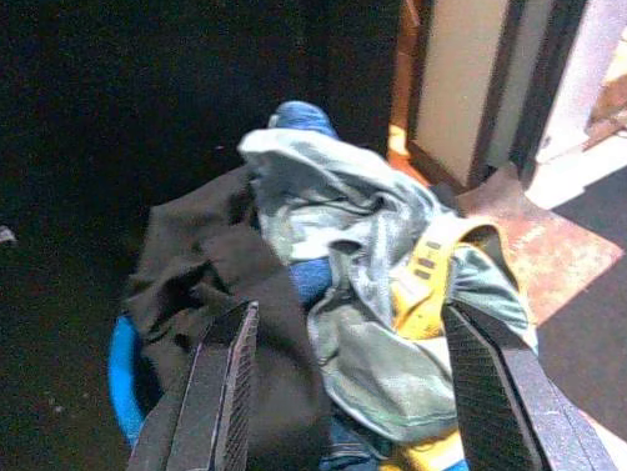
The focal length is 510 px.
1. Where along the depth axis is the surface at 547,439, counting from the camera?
It's 7.1 centimeters away.
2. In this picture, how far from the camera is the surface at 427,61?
That's 123.1 centimeters.
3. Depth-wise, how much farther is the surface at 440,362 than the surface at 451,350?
Just about 16.2 centimeters.
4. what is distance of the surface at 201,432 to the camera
7.3 centimeters or so.
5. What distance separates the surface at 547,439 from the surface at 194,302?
Just about 29.5 centimeters.
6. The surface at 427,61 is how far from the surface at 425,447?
Straight line: 112.0 centimeters.
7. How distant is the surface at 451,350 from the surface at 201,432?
Around 6.1 centimeters, point to point.
